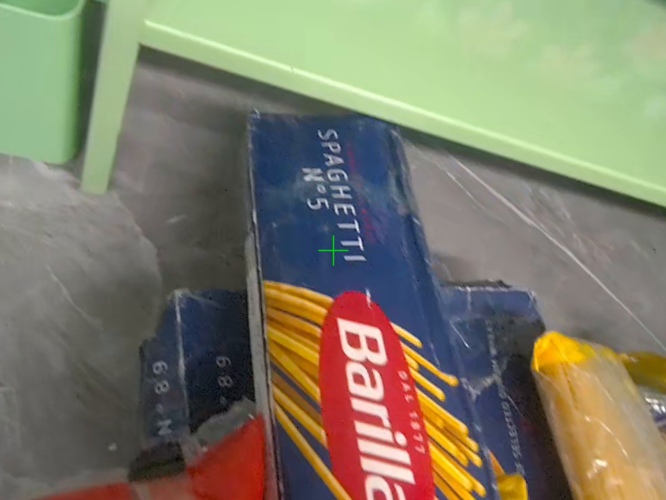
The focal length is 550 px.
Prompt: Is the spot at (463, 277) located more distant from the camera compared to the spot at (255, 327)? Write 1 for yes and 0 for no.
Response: 1

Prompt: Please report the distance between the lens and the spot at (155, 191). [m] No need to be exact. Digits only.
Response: 0.30

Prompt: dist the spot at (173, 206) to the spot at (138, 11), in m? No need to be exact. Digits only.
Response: 0.14

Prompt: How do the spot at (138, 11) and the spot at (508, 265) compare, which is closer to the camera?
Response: spot at (138, 11)

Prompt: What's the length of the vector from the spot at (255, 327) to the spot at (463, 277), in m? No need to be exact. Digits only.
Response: 0.22

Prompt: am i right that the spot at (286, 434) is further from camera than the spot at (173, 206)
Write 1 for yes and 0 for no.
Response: 0

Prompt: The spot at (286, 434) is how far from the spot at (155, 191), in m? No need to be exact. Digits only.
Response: 0.18

